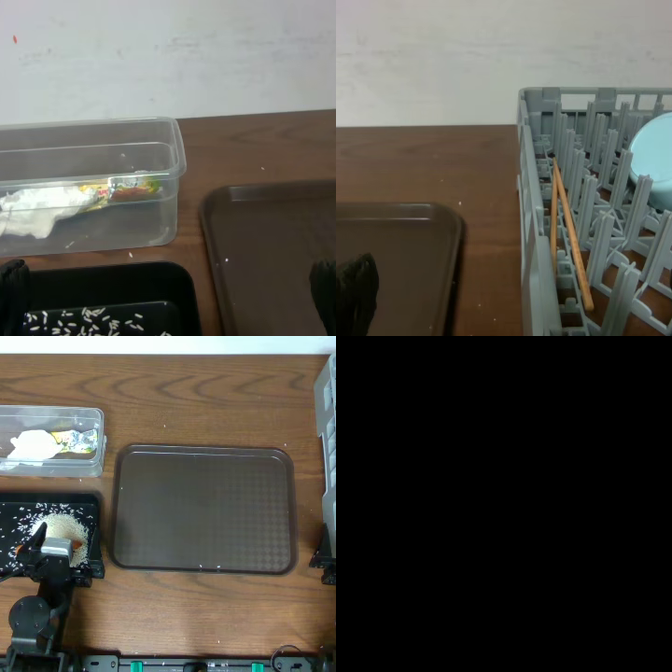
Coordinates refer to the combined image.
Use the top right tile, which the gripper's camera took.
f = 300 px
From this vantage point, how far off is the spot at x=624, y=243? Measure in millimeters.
Maybe 308 millimeters.
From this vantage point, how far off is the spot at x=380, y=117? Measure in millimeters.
Maybe 605 millimeters.
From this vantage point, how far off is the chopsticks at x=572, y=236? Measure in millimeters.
Maybe 312 millimeters.
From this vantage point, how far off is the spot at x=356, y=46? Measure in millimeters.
Maybe 537 millimeters.
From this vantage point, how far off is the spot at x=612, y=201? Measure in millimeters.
Maybe 357 millimeters.
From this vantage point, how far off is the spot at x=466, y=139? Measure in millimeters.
Maybe 563 millimeters.
